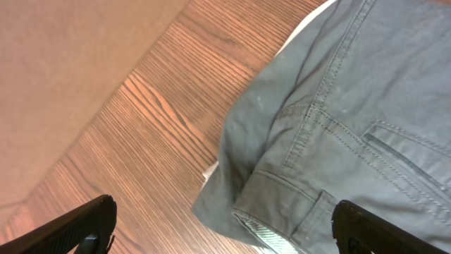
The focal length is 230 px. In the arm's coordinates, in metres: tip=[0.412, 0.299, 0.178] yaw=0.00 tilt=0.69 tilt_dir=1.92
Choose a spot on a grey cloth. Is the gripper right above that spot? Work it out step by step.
Grey cloth: at (337, 136)
Where the gripper would land: (257, 190)
Error right in the picture ≈ 0.065 m
Error up in the picture ≈ 0.044 m
Picture right, in the arm's axes = (cos(yaw), sin(yaw)) = (cos(0.00), sin(0.00)) = (1.000, 0.000)
Picture up, in the arm's axes = (-sin(yaw), cos(yaw)) = (0.000, 1.000)
Move = error right × picture right + error up × picture up = 0.065 × (1.000, 0.000) + 0.044 × (0.000, 1.000) = (0.065, 0.044) m
New position = tip + move = (0.412, 0.299) + (0.065, 0.044) = (0.477, 0.343) m
Length of the move = √(0.065² + 0.044²) = 0.078 m
Lined up (within 0.02 m)? 0.078 ≥ 0.02, so no
